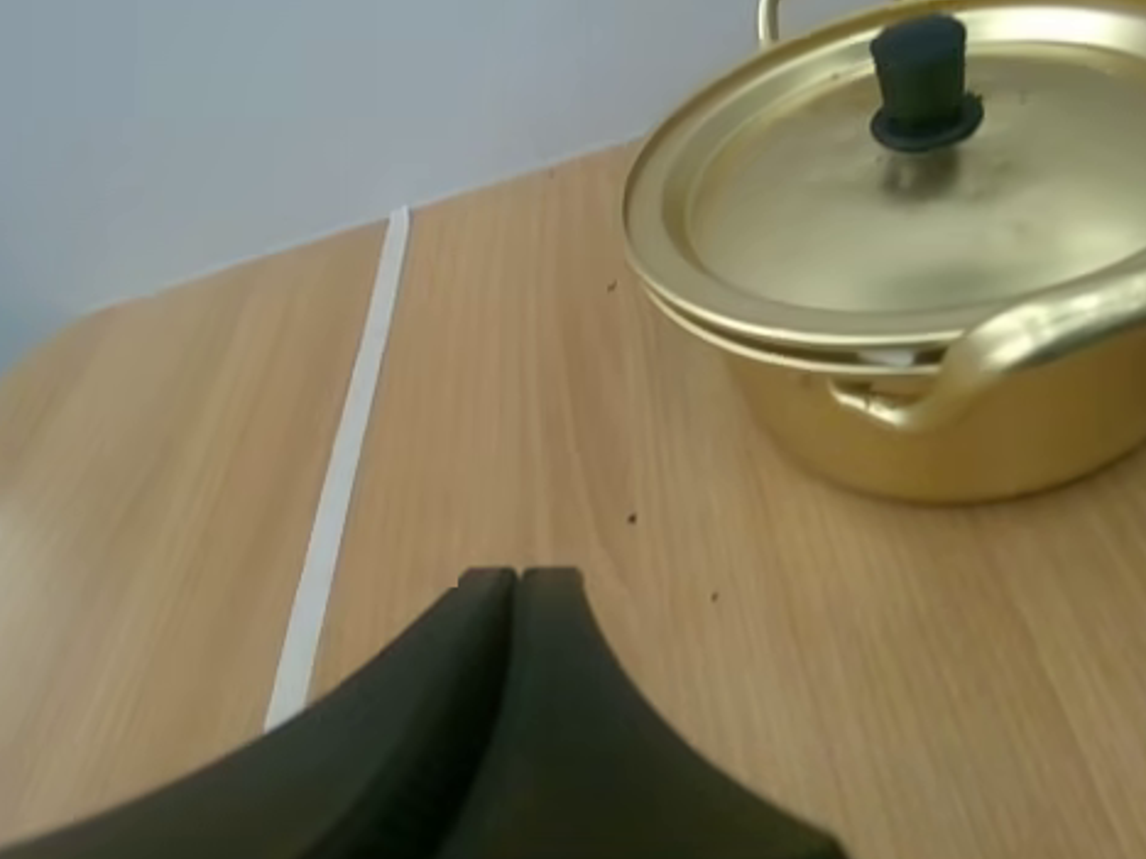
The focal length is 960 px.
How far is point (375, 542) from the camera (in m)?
0.308
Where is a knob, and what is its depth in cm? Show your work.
Position in the image: (926, 111)
Edge pixels: (923, 18), (927, 150)
Size in pixels = sqrt((927 - 923)^2 + (150 - 18)^2) = 132 px
Actual size: about 3.2 cm
Depth = focal length * actual size / size in pixels = 960 * 3.2 / 132 = 23.3 cm
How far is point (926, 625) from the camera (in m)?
0.227
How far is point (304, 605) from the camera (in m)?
0.297
